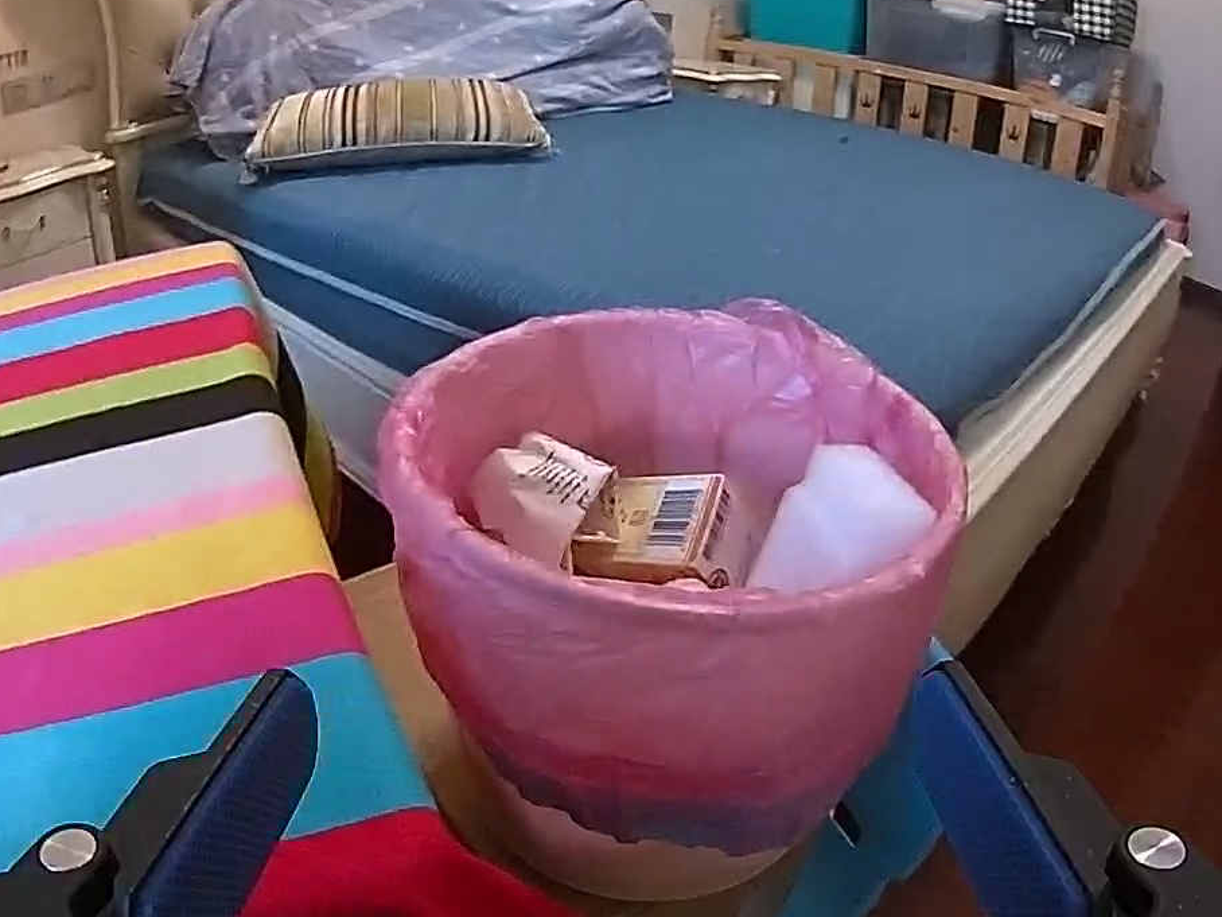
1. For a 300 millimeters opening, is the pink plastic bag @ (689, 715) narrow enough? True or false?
true
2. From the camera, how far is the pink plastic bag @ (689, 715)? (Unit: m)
0.239 meters
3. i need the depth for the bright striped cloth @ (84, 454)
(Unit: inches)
12.8 inches
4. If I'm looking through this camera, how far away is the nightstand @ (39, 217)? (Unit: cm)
139.8 centimeters
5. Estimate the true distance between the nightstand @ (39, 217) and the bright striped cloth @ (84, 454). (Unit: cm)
154.6 centimeters
